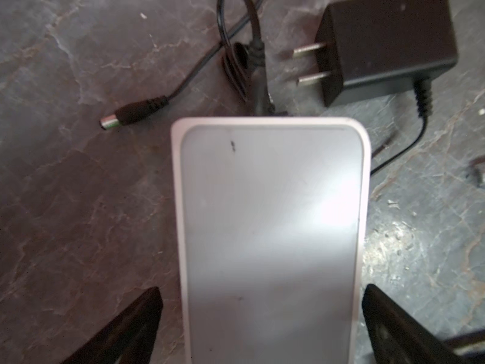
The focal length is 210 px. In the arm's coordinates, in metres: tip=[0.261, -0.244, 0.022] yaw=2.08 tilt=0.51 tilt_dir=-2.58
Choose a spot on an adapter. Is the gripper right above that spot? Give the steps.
Adapter: pixel (385, 47)
Going straight down, the gripper lands at: (259, 299)
Error right in the image ≈ 0.053 m
Error up in the image ≈ 0.102 m
Image right, in the arm's axes = (cos(yaw), sin(yaw)) = (cos(2.08), sin(2.08)) = (-0.487, 0.873)
Image up, in the arm's axes = (-sin(yaw), cos(yaw)) = (-0.873, -0.487)
Move = error right * image right + error up * image up = 0.053 * (-0.487, 0.873) + 0.102 * (-0.873, -0.487) = (-0.115, -0.003) m
New position = tip + move = (0.261, -0.244) + (-0.115, -0.003) = (0.146, -0.247) m
Distance to move = sqrt((-0.115)^2 + (-0.003)^2) = 0.115 m
Lined up (within 0.02 m)? 0.115 >= 0.02, so no
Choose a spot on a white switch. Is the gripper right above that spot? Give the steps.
White switch: pixel (268, 236)
Going straight down, the gripper lands at: (259, 299)
Error right in the image ≈ 0.004 m
Error up in the image ≈ 0.031 m
Image right, in the arm's axes = (cos(yaw), sin(yaw)) = (cos(2.08), sin(2.08)) = (-0.487, 0.873)
Image up, in the arm's axes = (-sin(yaw), cos(yaw)) = (-0.873, -0.487)
Move = error right * image right + error up * image up = 0.004 * (-0.487, 0.873) + 0.031 * (-0.873, -0.487) = (-0.029, -0.012) m
New position = tip + move = (0.261, -0.244) + (-0.029, -0.012) = (0.232, -0.256) m
Distance to move = sqrt((-0.029)^2 + (-0.012)^2) = 0.031 m
Lined up (within 0.02 m)? 0.031 >= 0.02, so no
